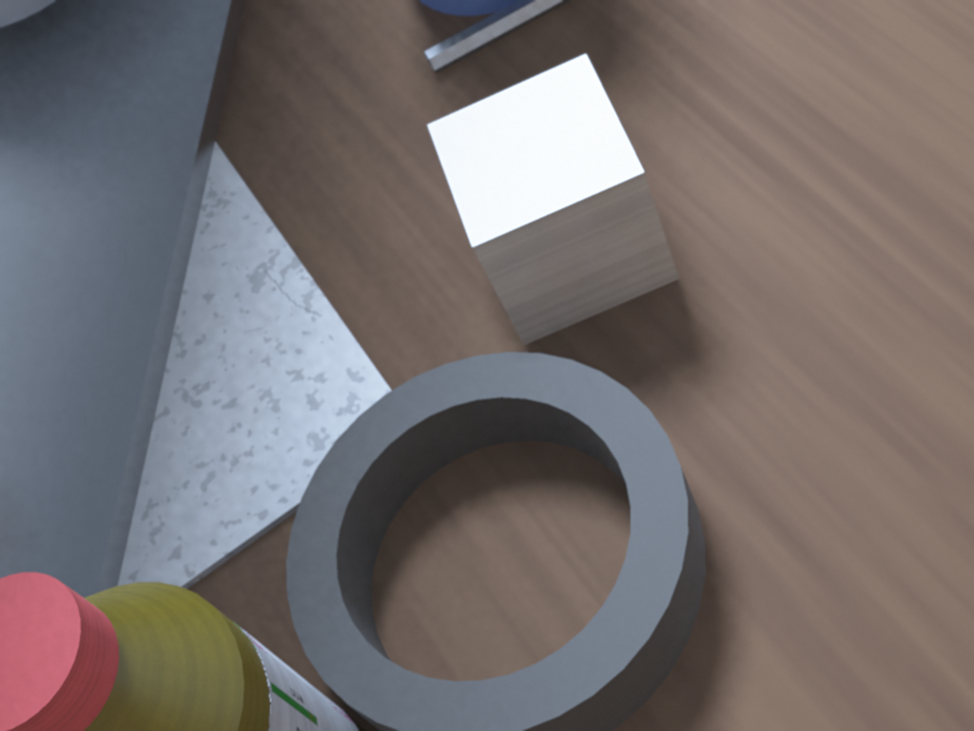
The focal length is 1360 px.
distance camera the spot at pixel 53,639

About 23.9 centimeters.

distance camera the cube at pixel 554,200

About 35.2 centimeters.

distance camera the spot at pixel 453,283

About 41.0 centimeters.

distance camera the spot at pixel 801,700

About 31.4 centimeters.

